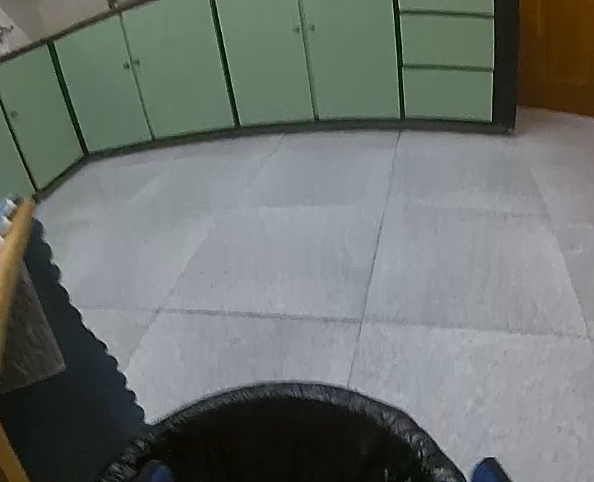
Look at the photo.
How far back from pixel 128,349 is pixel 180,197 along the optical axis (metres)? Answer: It's 0.65 metres farther away.
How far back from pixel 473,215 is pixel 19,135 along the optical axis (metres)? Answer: It's 0.61 metres farther away.
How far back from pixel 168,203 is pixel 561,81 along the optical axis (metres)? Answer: It's 0.37 metres farther away.
